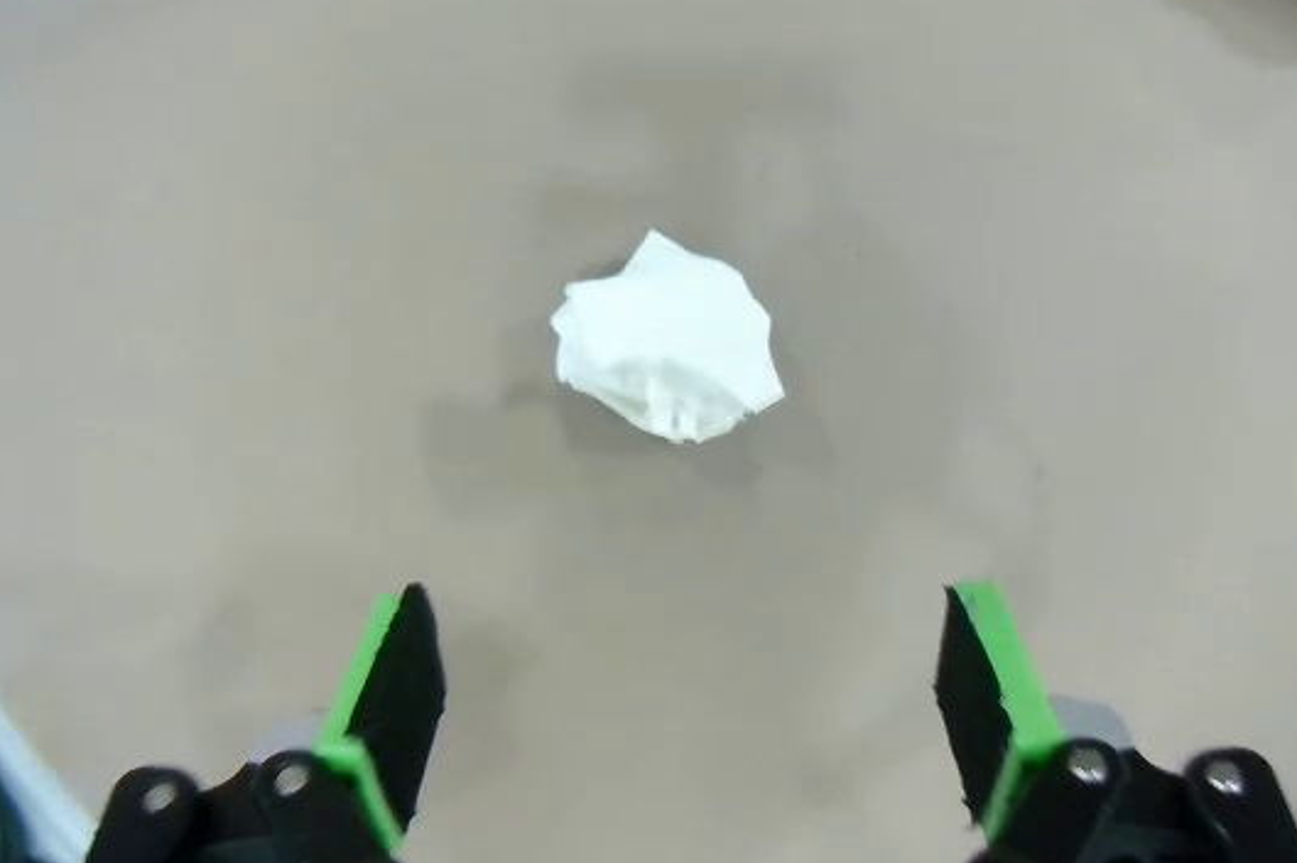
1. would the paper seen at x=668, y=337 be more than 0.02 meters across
yes
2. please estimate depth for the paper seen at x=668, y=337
approximately 228 millimeters
